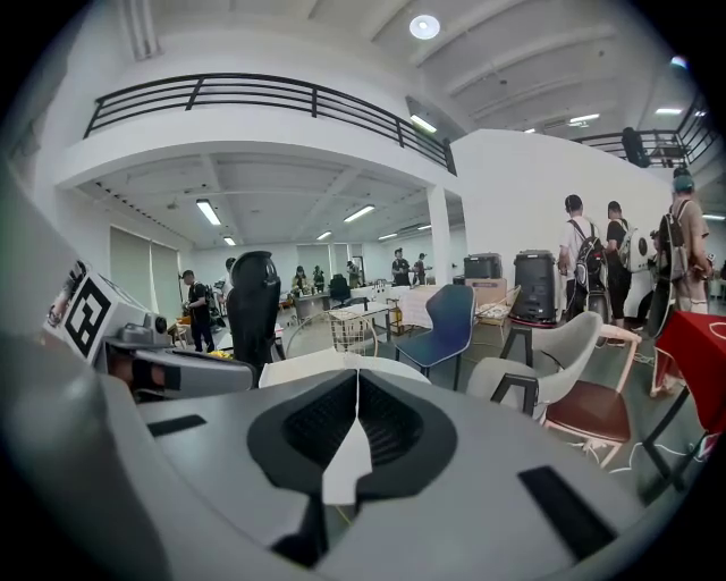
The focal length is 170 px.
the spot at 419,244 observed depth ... 18.7 ft
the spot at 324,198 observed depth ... 10.2 ft
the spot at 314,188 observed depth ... 9.5 ft
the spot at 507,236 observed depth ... 8.0 ft
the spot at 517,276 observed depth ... 6.7 ft
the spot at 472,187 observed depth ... 9.4 ft
